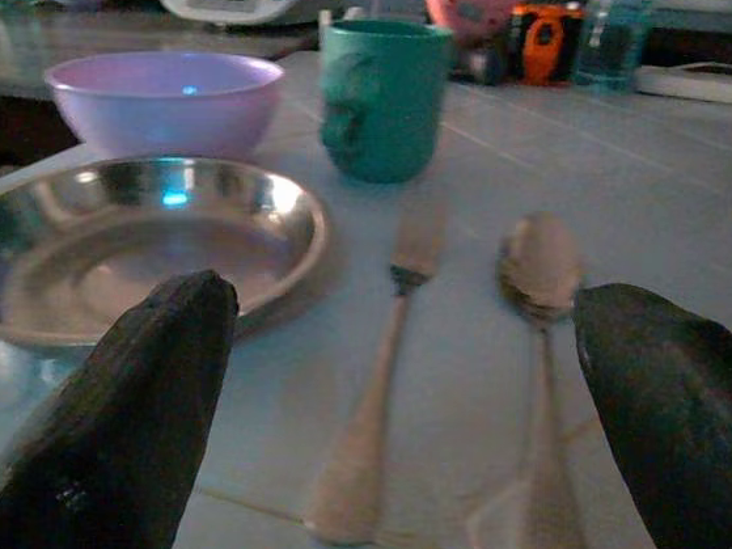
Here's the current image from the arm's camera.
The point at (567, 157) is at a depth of 43.0 cm.
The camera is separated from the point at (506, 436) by 17.9 cm.
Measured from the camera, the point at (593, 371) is 9.2 cm away.
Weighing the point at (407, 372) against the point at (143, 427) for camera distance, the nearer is the point at (143, 427).
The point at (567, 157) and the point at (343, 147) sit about 20.3 cm from each other.
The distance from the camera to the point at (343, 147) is 33.0 cm.
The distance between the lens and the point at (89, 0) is 100.4 cm.
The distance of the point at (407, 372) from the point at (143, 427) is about 14.6 cm.
